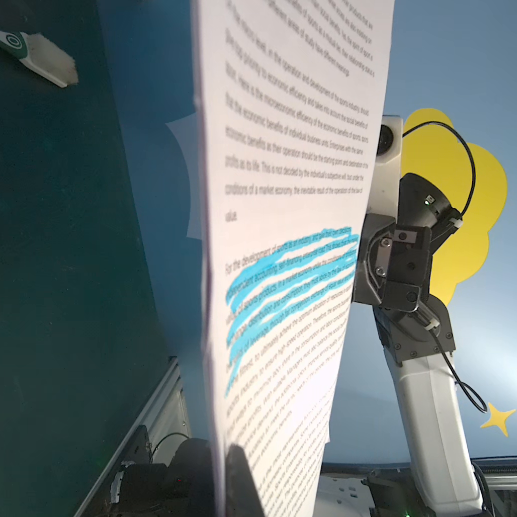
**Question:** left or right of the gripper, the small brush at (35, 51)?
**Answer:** left

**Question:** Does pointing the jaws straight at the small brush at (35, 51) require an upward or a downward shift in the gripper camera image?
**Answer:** up

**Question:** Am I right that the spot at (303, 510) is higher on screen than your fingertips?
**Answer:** no

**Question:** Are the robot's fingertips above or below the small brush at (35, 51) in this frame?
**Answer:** below

